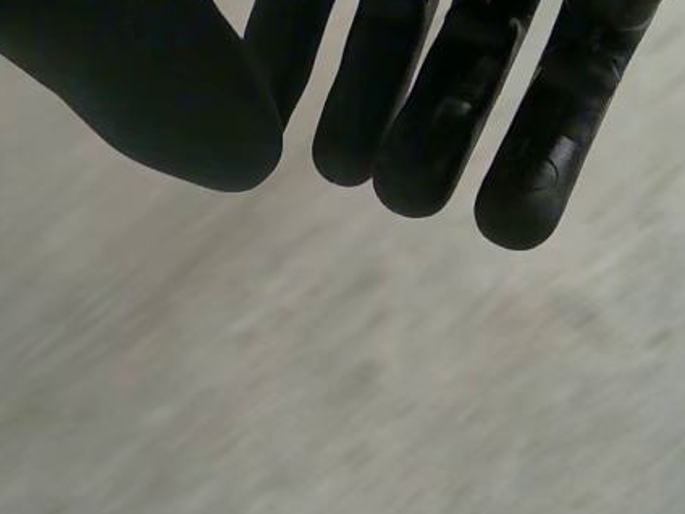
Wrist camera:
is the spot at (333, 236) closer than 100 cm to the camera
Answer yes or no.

Yes.

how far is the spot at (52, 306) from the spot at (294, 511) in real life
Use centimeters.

Roughly 27.1 cm.

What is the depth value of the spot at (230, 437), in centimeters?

Roughly 52.5 cm.

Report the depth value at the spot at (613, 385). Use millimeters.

Roughly 543 mm.

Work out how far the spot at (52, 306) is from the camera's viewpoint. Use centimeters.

Roughly 55.0 cm.

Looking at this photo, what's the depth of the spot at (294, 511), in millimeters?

Roughly 510 mm.

